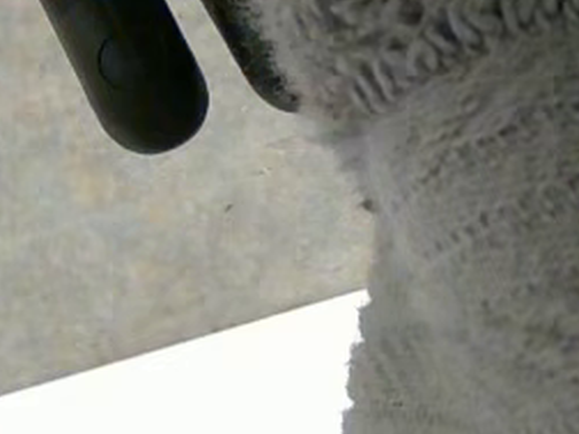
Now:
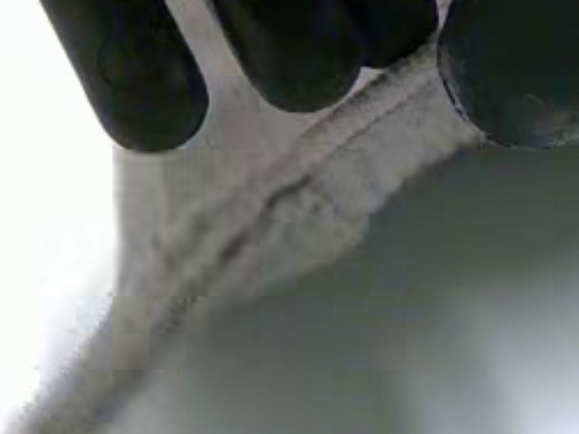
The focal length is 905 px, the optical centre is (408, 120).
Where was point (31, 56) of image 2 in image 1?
out of view
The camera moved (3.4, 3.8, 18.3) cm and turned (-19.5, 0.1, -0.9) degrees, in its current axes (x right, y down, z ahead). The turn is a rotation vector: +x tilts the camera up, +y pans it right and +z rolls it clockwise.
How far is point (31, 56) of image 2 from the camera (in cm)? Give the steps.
Match in image 1: out of view, so can't triangulate
Depth by eye ≈ 40.4 cm
